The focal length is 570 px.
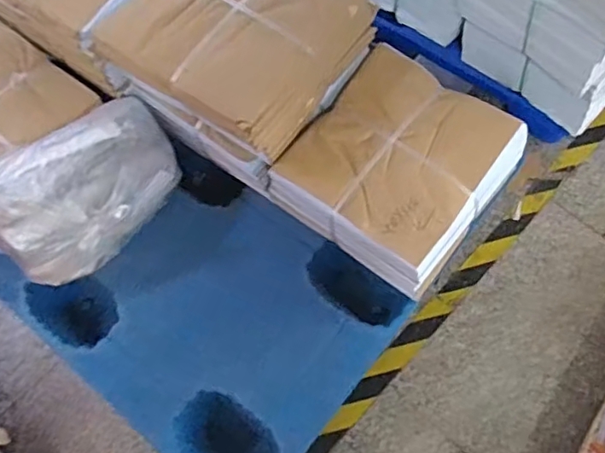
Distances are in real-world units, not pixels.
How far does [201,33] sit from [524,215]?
885mm

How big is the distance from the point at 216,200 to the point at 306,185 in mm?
310

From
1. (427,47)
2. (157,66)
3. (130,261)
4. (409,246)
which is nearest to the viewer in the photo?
(409,246)

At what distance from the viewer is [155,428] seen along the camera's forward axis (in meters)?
1.217

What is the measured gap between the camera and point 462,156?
116.0 centimetres

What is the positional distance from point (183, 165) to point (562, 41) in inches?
36.34

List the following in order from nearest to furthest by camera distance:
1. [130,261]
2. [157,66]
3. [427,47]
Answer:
[157,66] < [130,261] < [427,47]

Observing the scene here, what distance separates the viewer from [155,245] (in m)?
1.405

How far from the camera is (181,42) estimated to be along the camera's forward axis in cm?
122.9

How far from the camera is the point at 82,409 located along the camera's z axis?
55.54 inches

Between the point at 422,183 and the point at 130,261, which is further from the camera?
the point at 130,261

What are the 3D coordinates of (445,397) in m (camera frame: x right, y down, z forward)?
(0.327, 0.393, 1.277)

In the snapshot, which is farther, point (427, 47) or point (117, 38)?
point (427, 47)

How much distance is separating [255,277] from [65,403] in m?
0.536

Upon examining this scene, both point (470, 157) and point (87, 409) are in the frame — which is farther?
point (87, 409)

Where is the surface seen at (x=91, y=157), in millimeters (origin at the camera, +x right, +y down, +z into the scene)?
(-427, -143, 1252)

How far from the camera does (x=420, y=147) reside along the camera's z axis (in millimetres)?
1180

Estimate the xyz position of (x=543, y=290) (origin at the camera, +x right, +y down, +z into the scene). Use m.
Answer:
(0.589, 0.157, 1.328)

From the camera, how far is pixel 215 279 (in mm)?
1365

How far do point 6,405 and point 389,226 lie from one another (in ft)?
3.265

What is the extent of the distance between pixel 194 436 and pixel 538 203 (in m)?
0.986

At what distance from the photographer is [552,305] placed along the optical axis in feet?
4.306

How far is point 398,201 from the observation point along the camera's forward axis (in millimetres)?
1136
